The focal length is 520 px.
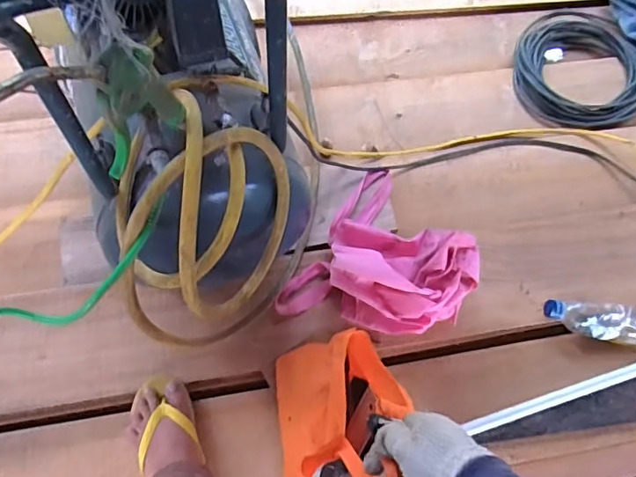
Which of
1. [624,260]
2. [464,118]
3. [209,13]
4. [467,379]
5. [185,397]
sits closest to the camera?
[209,13]

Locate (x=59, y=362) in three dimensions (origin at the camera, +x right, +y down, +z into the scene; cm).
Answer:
(-42.8, 20.5, 84.6)

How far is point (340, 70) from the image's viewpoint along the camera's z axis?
1.170 meters

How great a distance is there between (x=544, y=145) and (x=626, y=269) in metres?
0.294

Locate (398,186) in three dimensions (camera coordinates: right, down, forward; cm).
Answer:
(15.4, -10.1, 102.1)

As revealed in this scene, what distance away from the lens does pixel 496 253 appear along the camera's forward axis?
1.001 metres

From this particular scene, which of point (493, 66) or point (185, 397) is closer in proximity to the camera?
point (185, 397)

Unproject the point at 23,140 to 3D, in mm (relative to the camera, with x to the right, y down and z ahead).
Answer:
(-598, -199, 1033)

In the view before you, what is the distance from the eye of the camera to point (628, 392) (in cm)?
92.4

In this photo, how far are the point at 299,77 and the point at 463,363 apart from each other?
0.634m

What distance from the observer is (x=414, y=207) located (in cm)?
102.0

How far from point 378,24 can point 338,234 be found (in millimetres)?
578

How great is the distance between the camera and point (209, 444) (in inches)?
33.25

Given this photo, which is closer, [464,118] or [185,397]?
[185,397]

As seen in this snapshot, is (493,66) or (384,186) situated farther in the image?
(493,66)

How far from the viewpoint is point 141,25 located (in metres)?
0.597

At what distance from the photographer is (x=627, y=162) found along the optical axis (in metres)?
1.112

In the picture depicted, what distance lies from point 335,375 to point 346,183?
1.500 ft

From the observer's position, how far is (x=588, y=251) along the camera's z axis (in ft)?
3.272

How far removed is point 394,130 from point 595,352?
562 mm

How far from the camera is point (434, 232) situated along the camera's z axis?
88.4 centimetres

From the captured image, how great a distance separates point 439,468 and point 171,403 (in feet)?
1.582

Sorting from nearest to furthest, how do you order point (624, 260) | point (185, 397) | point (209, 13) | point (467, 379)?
point (209, 13) → point (185, 397) → point (467, 379) → point (624, 260)
